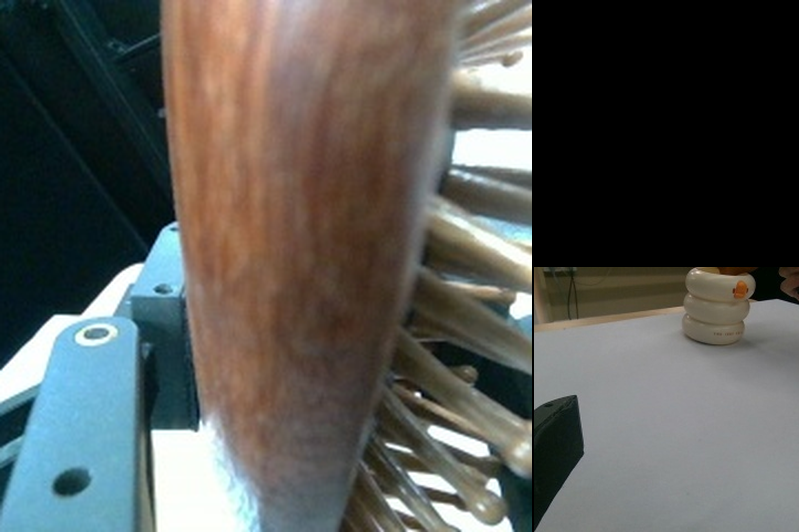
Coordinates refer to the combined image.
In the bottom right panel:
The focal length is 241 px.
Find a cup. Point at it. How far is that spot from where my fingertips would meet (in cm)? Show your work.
Where the fingertips would meet: pixel (695, 404), depth ≈ 11.2 cm
Cup: pixel (716, 305), depth ≈ 34.2 cm
Ahead = object depth − fingertip depth = 34.2 − 11.2 = 23.0 cm
Right of the fingertips ≈ 5.1 cm
Down from the fingertips ≈ -13.8 cm
Distance = √(ahead² + right² + down²) = √(23.0² + 5.1² + (-13.8)²) = 27.3 cm
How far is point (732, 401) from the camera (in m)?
0.258
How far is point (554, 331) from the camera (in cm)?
37.8
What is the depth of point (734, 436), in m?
0.214
